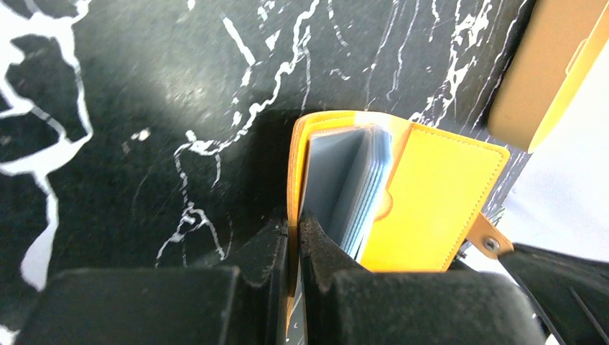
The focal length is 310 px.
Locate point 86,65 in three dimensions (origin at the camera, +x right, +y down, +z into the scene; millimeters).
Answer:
(-52, -27, 75)

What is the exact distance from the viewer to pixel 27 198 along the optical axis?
0.263 ft

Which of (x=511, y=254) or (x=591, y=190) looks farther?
(x=591, y=190)

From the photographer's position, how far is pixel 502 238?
0.644ft

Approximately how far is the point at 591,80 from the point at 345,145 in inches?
25.50

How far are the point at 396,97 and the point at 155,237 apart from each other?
139 mm

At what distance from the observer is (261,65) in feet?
0.351

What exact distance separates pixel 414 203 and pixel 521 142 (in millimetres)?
166

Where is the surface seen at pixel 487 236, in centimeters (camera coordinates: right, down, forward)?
(12.3, 3.9, 20.1)

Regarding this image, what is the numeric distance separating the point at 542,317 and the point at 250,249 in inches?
8.27

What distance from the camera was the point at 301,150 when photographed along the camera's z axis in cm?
11.6

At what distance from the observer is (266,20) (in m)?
0.100

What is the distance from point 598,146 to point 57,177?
0.753 metres

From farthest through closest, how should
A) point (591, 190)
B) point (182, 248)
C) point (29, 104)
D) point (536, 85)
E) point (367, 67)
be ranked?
1. point (591, 190)
2. point (536, 85)
3. point (367, 67)
4. point (182, 248)
5. point (29, 104)

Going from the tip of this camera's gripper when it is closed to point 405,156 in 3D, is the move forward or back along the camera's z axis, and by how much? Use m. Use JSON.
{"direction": "forward", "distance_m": 0.027}

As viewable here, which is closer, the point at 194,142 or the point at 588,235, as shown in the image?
the point at 194,142

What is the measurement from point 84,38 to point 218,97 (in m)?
0.039

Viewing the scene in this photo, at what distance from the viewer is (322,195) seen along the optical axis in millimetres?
143

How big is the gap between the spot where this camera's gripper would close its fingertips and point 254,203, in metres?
0.021

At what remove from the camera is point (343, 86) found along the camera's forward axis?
0.140 meters

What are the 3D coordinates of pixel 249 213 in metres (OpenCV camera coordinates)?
(-0.022, 0.017, 0.140)

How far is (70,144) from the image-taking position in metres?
0.081

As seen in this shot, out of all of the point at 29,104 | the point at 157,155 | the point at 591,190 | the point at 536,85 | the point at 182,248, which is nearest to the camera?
the point at 29,104

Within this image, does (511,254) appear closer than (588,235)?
Yes

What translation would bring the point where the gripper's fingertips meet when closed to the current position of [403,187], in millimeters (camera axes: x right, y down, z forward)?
(64, -10, 34)

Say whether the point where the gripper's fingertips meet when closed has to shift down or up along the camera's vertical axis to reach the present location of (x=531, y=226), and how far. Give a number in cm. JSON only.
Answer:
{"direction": "down", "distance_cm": 8.9}

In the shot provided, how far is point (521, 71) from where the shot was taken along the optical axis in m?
0.252
